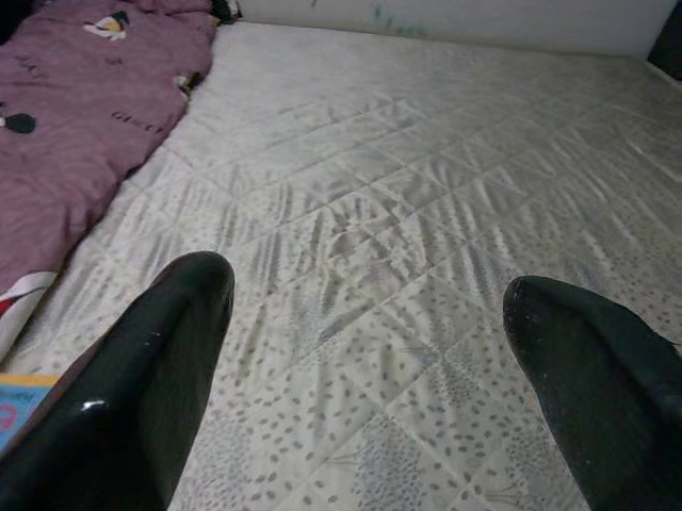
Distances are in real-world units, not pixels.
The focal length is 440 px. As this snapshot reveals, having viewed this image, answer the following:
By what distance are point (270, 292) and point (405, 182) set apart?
1.061ft

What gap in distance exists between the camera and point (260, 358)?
45.9 centimetres

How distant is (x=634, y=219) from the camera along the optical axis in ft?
2.331

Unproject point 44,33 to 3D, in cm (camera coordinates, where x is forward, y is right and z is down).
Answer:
(95.4, -65.8, -48.9)

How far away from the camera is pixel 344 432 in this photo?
0.407m

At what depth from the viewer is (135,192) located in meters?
0.646

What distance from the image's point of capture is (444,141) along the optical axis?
84.2cm

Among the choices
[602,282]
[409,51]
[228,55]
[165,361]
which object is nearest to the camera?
[165,361]

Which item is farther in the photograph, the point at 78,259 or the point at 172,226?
the point at 172,226

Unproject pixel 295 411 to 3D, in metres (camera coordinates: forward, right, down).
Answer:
(0.419, -0.045, 0.153)

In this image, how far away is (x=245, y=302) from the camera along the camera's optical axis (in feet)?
1.676

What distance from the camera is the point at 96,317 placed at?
48.0cm

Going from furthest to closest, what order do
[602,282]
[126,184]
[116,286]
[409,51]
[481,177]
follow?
[409,51] > [481,177] > [126,184] > [602,282] > [116,286]

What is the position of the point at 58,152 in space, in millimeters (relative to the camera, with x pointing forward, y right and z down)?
(660, -436, -156)

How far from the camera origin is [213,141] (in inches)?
30.30

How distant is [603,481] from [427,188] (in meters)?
0.672

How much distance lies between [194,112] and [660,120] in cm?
105.6

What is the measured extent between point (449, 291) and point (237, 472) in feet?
1.056

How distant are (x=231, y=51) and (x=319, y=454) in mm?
1006

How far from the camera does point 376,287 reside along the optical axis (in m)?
0.545

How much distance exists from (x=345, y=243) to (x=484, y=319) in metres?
0.208

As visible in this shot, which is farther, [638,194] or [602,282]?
[638,194]
